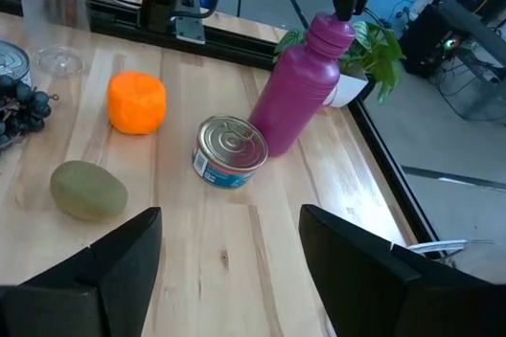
Is the orange fruit at <136, 106>'s width under 1.4 in? Return a boolean.

False

how wide is the tin can at <230, 153>, more than 4.1 in? Return a boolean.

False

Not the length, the width: how wide is the green fruit at <87, 190>?

About 2.7 in.

I'm trying to tell which is farther from the camera, the green fruit at <87, 190> or the orange fruit at <136, 106>.

The orange fruit.

